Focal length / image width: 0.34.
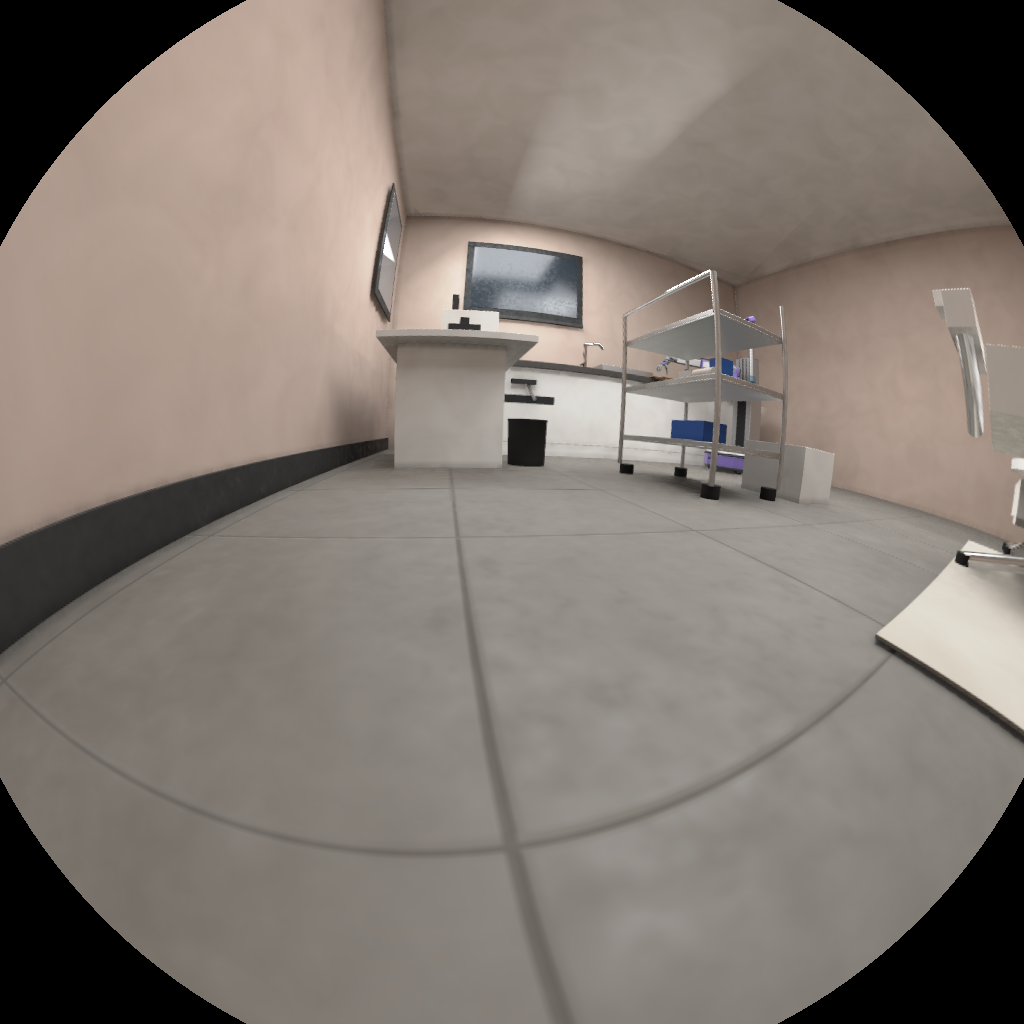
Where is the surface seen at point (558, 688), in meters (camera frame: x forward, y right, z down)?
(0.283, 0.042, 0.159)

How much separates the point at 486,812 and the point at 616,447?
344.0 cm

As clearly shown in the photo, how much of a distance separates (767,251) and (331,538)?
17.810 feet

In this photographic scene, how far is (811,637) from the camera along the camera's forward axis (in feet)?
1.04

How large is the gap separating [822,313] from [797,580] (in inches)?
186.62

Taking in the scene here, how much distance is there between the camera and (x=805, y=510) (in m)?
1.21

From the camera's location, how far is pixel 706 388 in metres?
1.44

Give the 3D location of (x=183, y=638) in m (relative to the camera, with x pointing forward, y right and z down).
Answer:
(0.257, -0.384, 0.148)

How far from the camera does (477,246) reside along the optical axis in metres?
3.30

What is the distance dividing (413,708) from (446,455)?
1771 millimetres

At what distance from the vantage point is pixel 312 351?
4.429 ft

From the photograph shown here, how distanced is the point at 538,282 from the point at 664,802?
4485mm

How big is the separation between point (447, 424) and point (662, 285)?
4.10 metres

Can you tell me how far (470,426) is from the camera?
75.36 inches

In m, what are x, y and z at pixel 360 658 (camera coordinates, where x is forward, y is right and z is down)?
(0.303, -0.151, 0.146)

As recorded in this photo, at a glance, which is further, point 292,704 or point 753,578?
point 753,578

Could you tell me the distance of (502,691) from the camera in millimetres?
278

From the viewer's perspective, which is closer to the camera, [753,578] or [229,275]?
[753,578]

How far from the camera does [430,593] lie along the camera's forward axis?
0.46 m

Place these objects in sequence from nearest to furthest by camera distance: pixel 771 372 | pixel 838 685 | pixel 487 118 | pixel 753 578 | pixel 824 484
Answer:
pixel 838 685 < pixel 753 578 < pixel 824 484 < pixel 487 118 < pixel 771 372

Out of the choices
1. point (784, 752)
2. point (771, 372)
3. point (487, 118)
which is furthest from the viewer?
point (771, 372)

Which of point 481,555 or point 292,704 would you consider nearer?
point 292,704

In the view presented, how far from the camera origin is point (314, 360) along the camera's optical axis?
1394 millimetres
